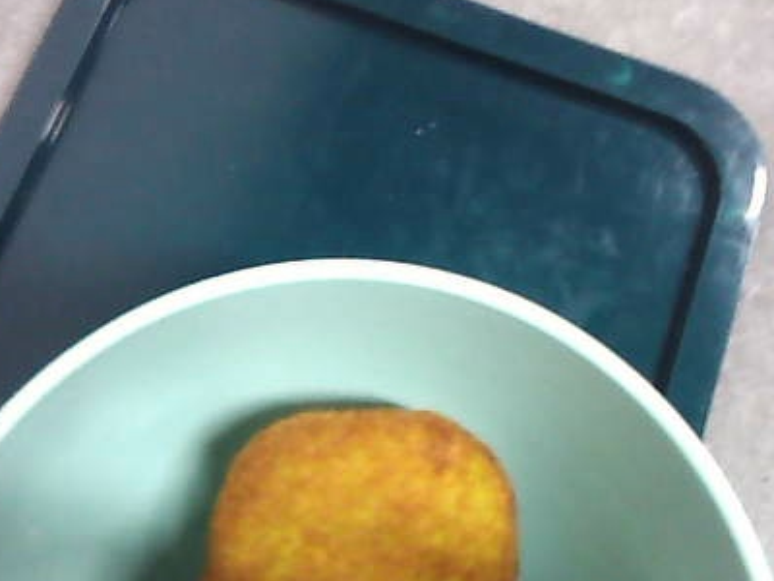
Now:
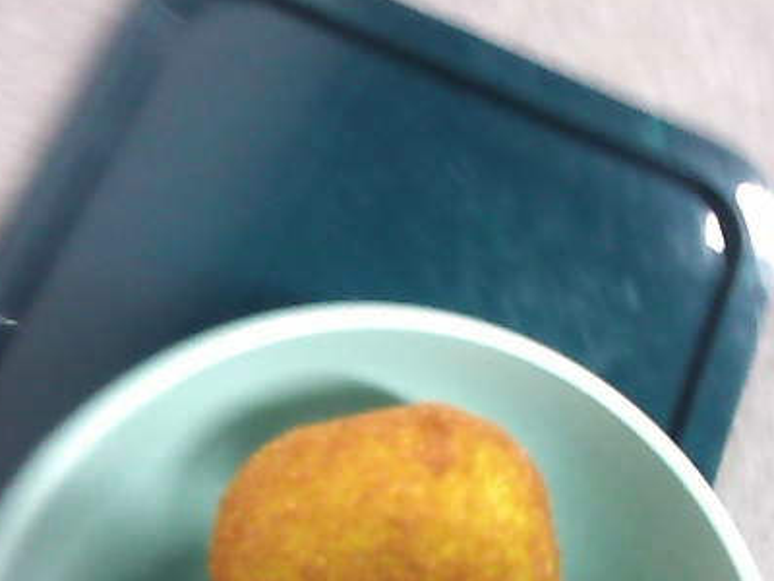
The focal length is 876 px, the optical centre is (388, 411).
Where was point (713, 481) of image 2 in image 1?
[704, 427]
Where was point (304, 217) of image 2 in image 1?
[265, 184]
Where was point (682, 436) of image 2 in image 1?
[668, 381]
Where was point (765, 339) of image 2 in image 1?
[752, 277]
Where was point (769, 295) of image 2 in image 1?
[752, 231]
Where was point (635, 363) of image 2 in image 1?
[617, 309]
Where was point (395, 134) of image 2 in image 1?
[354, 94]
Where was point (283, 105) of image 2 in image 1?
[237, 72]
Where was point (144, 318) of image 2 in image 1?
[105, 296]
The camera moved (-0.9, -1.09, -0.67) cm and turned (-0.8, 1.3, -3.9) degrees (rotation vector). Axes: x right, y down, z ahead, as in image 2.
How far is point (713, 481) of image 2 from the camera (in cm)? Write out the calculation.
Same point in image 1: (704, 427)
Lens distortion: small
With the camera's turn undone = (704, 427) rotated by (0.8, -1.3, 3.9) degrees = (680, 435)
Parallax in y = 435 - 481 = -46 px
Pixels from centre = 435 - 411 = 24 px
Depth = (focal length * move down - pixels from centre * move ahead) / parallax = (876 * (-1.09) - 24 * (-0.67)) / (-46) = (-954.84 - (-16.08)) / (-46) = -938.76 / (-46) = 20.4 cm
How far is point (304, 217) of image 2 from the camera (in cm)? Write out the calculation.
Same point in image 1: (265, 184)
Lens distortion: small
With the camera's turn undone = (265, 184) rotated by (0.8, -1.3, 3.9) degrees = (260, 162)
Parallax in y = 162 - 217 = -55 px
Pixels from centre = 162 - 411 = -249 px
Depth = (focal length * move down - pixels from centre * move ahead) / parallax = (876 * (-1.09) - (-249) * (-0.67)) / (-55) = (-954.84 - 166.83) / (-55) = -1121.67 / (-55) = 20.4 cm
